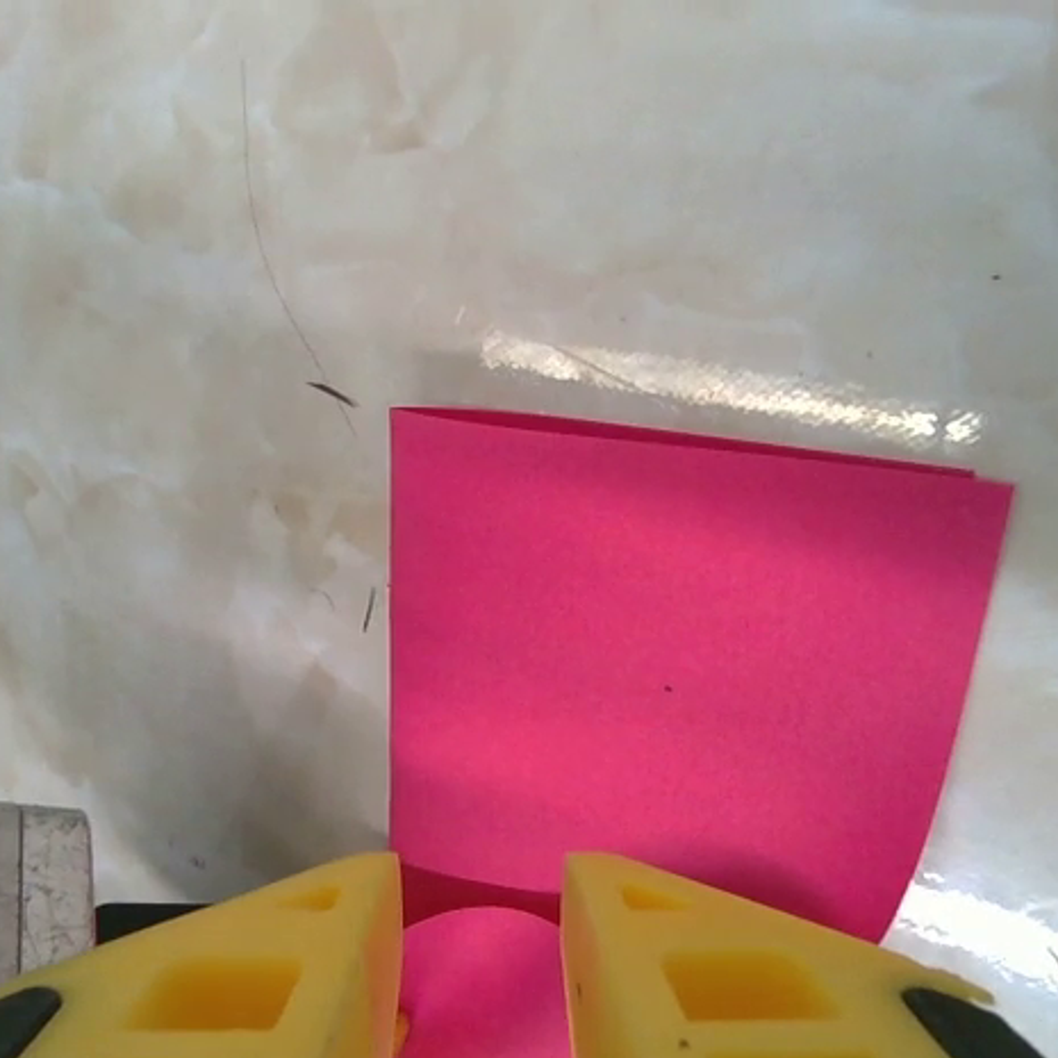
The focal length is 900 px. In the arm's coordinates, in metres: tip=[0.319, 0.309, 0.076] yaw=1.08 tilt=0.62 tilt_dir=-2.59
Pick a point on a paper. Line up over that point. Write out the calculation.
Paper: pixel (683, 654)
Spot straight below the gripper: (684, 718)
Error right in the picture ≈ 0.000 m
Error up in the picture ≈ 0.011 m
Picture right, in the arm's axes = (cos(yaw), sin(yaw)) = (cos(1.08), sin(1.08)) = (0.471, 0.882)
Picture up, in the arm's axes = (-sin(yaw), cos(yaw)) = (-0.882, 0.471)
Move = error right * picture right + error up * picture up = 0.000 * (0.471, 0.882) + 0.011 * (-0.882, 0.471) = (-0.010, 0.005) m
New position = tip + move = (0.319, 0.309) + (-0.010, 0.005) = (0.309, 0.314) m
Length of the move = sqrt((-0.010)^2 + 0.005^2) = 0.011 m
Lined up before the move (within 0.02 m)? 0.011 < 0.02, so yes
